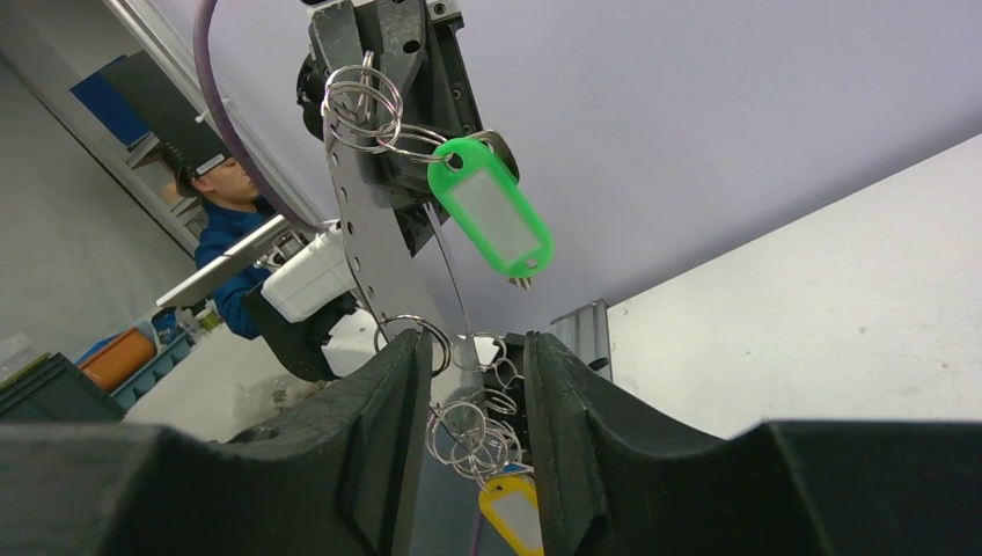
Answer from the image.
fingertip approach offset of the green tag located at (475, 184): 32 millimeters
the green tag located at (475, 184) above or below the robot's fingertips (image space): above
